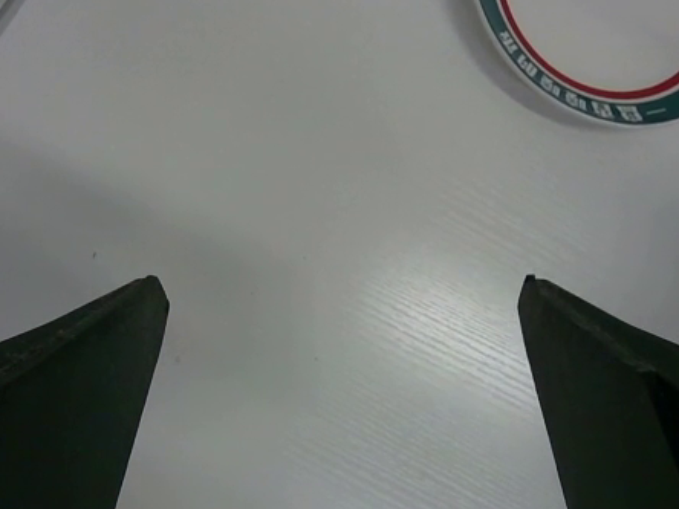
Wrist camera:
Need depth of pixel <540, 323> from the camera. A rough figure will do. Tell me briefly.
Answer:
The distance between the lens and pixel <540, 323> is 13 cm.
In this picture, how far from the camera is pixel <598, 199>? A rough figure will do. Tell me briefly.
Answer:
The camera depth at pixel <598, 199> is 36 cm.
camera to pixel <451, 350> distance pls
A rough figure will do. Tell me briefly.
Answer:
The camera is separated from pixel <451, 350> by 34 cm.
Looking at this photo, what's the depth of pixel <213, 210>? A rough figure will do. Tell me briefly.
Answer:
Pixel <213, 210> sits 33 cm from the camera.
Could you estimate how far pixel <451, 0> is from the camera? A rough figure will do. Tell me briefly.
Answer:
Along the camera's viewing axis, pixel <451, 0> is 35 cm out.
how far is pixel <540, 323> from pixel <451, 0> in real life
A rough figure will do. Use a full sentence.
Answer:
Measured in 3D, the distance from pixel <451, 0> to pixel <540, 323> is 28 cm.
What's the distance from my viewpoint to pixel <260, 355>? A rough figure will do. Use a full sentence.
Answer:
In this image, the depth of pixel <260, 355> is roughly 33 cm.
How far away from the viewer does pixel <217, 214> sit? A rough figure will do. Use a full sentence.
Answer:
Seen from the camera, pixel <217, 214> lies at a depth of 33 cm.
